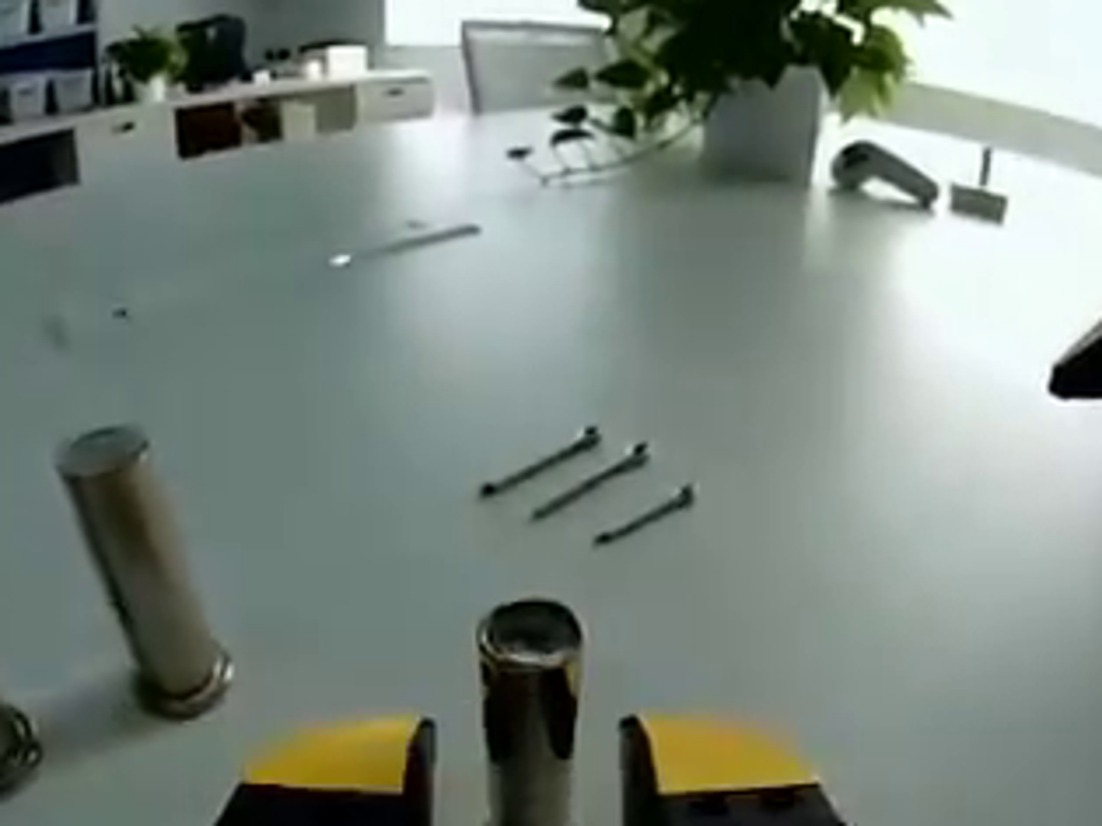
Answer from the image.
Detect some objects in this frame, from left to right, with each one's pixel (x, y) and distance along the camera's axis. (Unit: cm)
1. white storage bin: [71, 92], 398.7 cm
2. metal cylinder: [124, 516], 12.7 cm
3. green potted plant: [148, 57], 268.6 cm
4. gray chair: [509, 64], 159.2 cm

